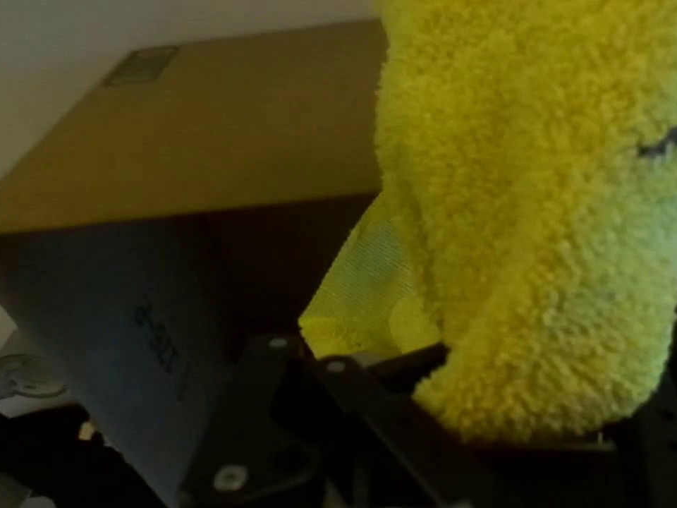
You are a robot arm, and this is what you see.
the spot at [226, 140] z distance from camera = 28 centimeters
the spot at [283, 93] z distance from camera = 32 centimeters
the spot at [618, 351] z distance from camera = 9 centimeters
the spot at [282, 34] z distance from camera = 43 centimeters
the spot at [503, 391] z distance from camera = 9 centimeters
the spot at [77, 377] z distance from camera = 33 centimeters
